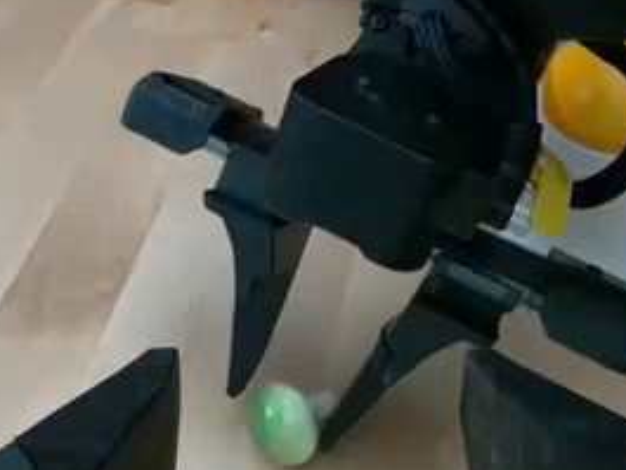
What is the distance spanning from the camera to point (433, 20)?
0.196 metres

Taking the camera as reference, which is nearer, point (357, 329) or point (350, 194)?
point (350, 194)

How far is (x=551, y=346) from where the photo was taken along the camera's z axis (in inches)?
12.84

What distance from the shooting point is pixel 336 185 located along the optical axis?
18.9 centimetres

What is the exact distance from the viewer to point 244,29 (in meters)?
0.461

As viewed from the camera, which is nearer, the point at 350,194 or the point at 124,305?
the point at 350,194

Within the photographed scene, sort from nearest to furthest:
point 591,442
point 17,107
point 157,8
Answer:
point 591,442
point 17,107
point 157,8

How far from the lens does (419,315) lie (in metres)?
0.235

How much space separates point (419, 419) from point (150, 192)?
0.163 meters

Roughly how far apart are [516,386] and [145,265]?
258 millimetres

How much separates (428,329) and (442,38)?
0.087 m

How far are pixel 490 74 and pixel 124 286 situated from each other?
0.191 meters

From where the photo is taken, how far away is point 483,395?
98 millimetres

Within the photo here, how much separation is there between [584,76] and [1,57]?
306 millimetres

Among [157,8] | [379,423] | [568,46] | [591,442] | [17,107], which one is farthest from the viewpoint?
[157,8]

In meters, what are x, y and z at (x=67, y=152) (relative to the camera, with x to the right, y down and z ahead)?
(-0.123, -0.041, 0.375)

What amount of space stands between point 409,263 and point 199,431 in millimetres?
129

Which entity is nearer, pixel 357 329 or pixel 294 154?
pixel 294 154

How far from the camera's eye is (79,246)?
1.103ft

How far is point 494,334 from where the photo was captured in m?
0.235

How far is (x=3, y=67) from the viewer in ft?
1.363

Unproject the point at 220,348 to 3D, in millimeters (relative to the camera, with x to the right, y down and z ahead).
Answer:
(-38, 46, 309)

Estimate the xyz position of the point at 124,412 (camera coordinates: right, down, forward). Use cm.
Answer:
(-2.1, 1.9, 8.1)
